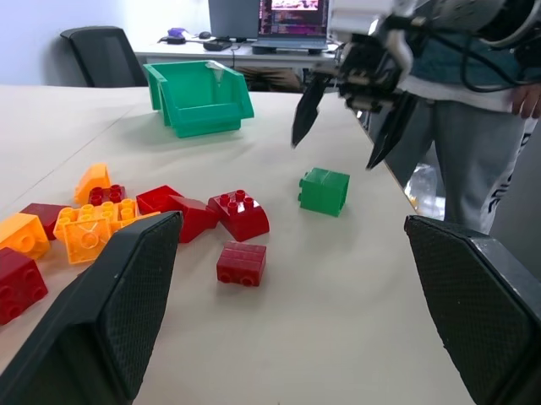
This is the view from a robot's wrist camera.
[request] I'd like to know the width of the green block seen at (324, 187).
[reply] 4.4 centimetres.
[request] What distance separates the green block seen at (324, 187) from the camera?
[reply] 30.5 centimetres.
